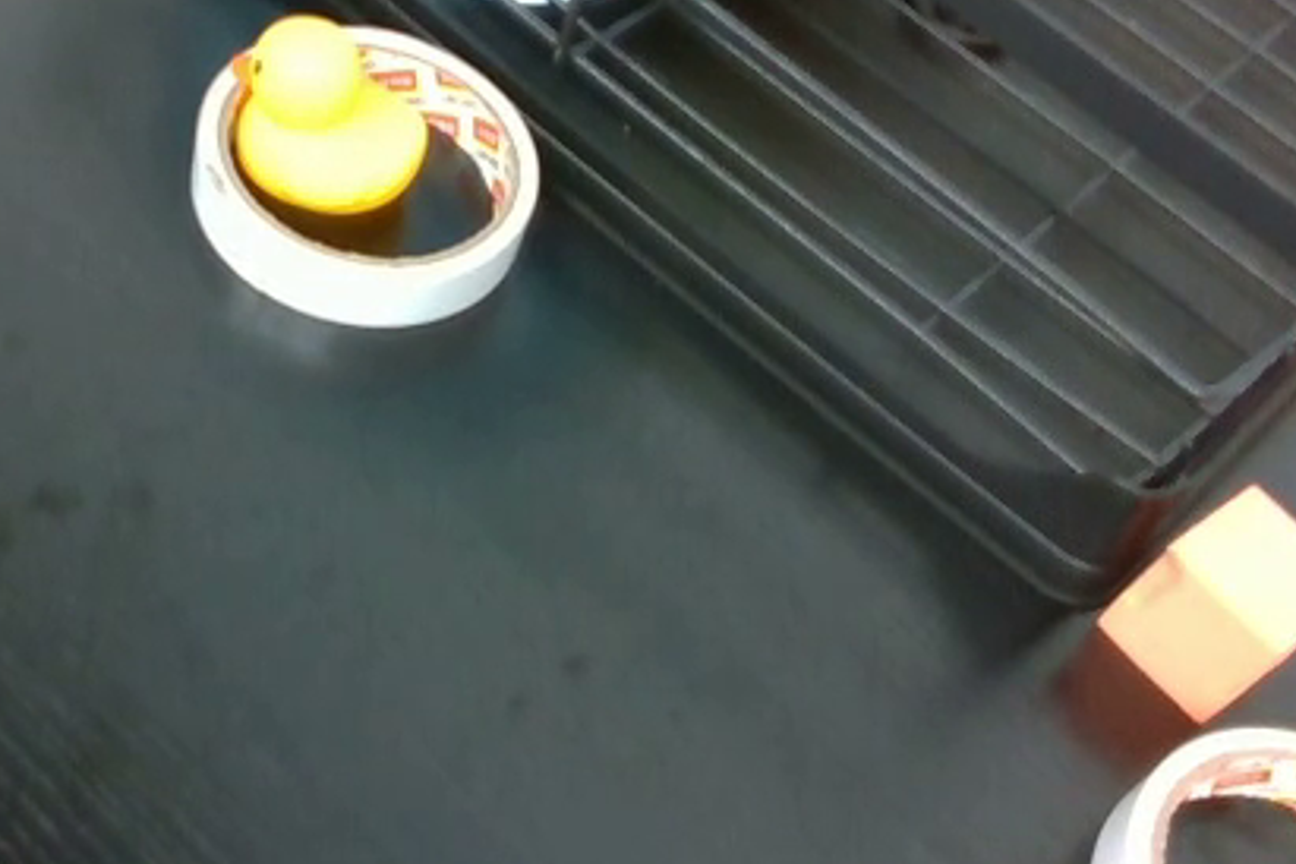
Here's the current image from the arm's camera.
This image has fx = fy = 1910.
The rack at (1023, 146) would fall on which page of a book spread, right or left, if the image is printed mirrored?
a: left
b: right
a
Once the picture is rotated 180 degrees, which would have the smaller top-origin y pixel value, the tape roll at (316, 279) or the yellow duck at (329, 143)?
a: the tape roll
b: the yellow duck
a
